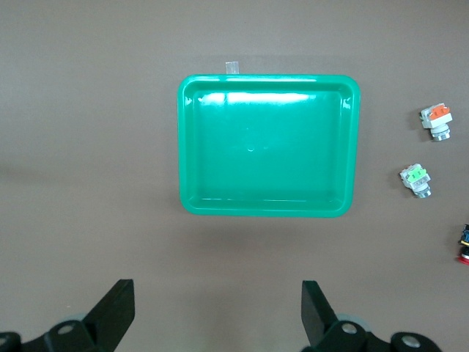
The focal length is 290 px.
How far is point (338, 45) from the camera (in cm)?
51.6
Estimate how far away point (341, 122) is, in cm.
54.3
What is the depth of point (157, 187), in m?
0.590
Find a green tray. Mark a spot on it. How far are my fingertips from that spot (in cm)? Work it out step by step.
Where the fingertips would meet: at (218, 286), depth ≈ 16.4 cm
Green tray: at (267, 142), depth ≈ 56.0 cm
Ahead = object depth - fingertip depth = 56.0 - 16.4 = 39.6 cm
Right of the fingertips ≈ 7.1 cm
Down from the fingertips ≈ -13.4 cm
Distance = sqrt(ahead^2 + right^2 + down^2) = sqrt(39.6^2 + 7.1^2 + (-13.4)^2) = 42.4 cm
